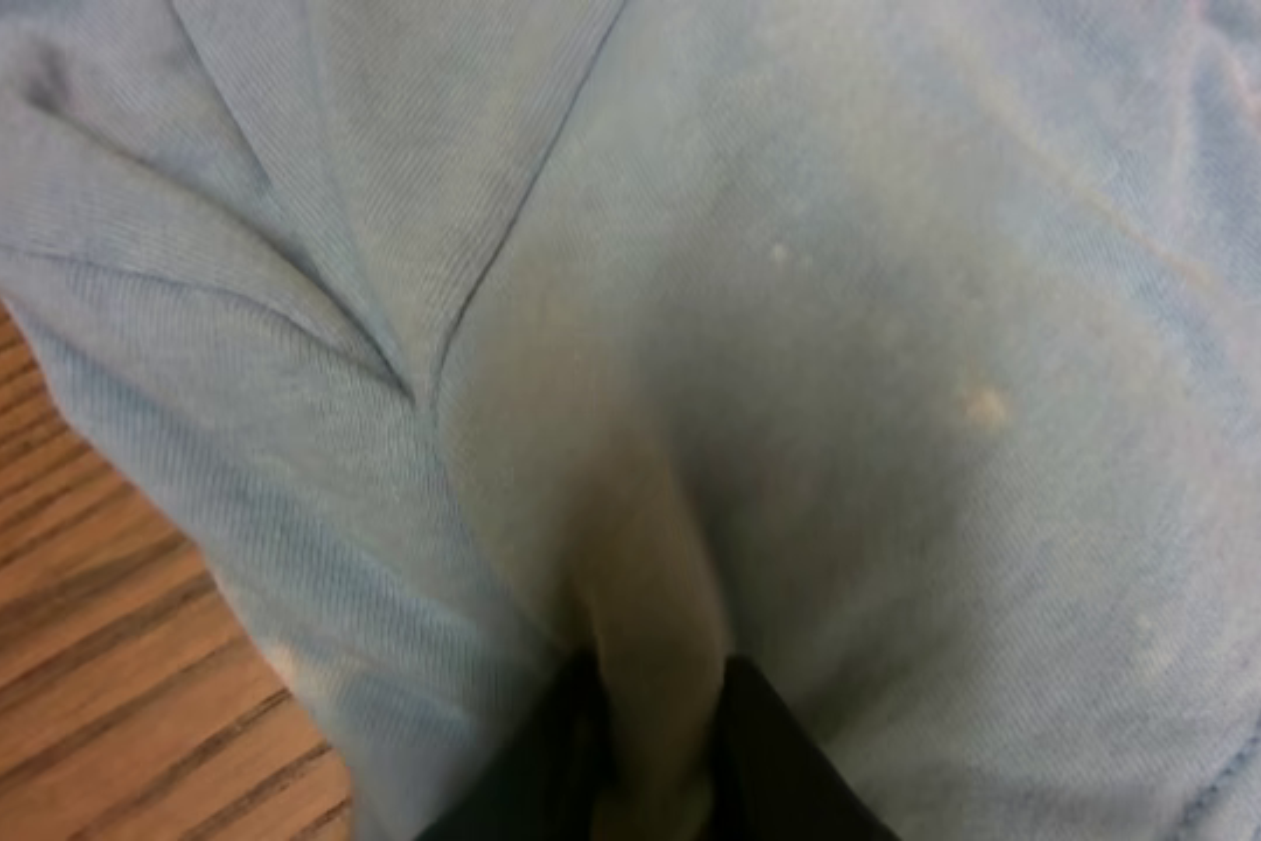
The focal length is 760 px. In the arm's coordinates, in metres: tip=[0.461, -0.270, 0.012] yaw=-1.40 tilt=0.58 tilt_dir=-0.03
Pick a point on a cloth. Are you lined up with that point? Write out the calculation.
Cloth: pixel (806, 335)
Where the gripper would land: (646, 682)
Gap right in the image ≈ 0.021 m
Gap up in the image ≈ 0.048 m
Image right, in the arm's axes = (cos(yaw), sin(yaw)) = (cos(-1.40), sin(-1.40)) = (0.170, -0.985)
Image up, in the arm's axes = (-sin(yaw), cos(yaw)) = (0.985, 0.170)
Move = gap right * image right + gap up * image up = 0.021 * (0.170, -0.985) + 0.048 * (0.985, 0.170) = (0.051, -0.013) m
New position = tip + move = (0.461, -0.270) + (0.051, -0.013) = (0.512, -0.283) m
Length of the move = sqrt(0.051^2 + (-0.013)^2) = 0.053 m
Lined up (within 0.02 m)? 0.053 >= 0.02, so no
